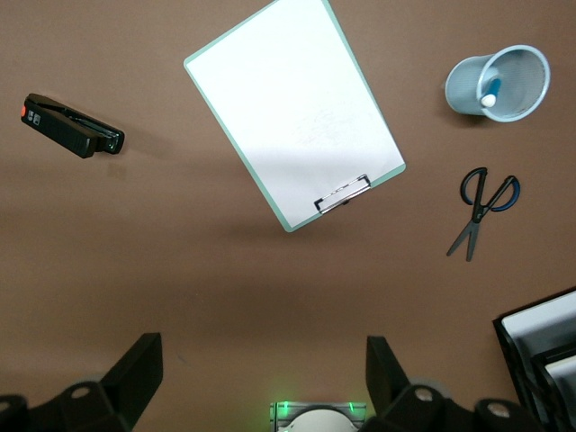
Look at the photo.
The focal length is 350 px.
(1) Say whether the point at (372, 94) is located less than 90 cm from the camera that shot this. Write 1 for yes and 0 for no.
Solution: 1
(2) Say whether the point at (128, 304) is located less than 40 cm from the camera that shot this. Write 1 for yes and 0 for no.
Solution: 0
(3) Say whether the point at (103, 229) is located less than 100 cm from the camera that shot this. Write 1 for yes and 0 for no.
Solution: 1
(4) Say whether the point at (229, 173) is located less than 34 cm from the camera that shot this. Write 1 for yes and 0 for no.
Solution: 0
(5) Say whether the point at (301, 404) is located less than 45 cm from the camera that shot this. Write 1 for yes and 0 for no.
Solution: 0
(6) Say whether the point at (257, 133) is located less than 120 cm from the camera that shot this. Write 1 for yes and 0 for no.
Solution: 1
